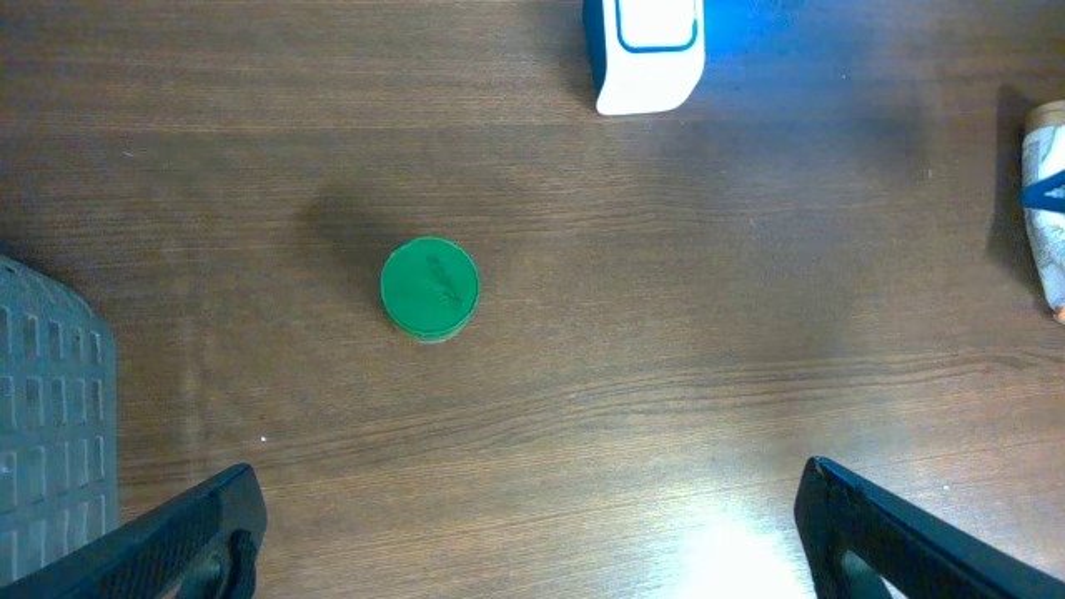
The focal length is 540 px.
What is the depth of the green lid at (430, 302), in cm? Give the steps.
True span ≈ 6.8 cm
Edges: (430, 238), (430, 340)
Span in pixels = 340 − 238 = 102 px
Depth = focal length × true span / span in pixels = 540 × 6.8 / 102 = 36.0 cm
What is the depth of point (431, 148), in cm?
46.3
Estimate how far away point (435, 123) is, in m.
0.47
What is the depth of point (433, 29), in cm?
48.1
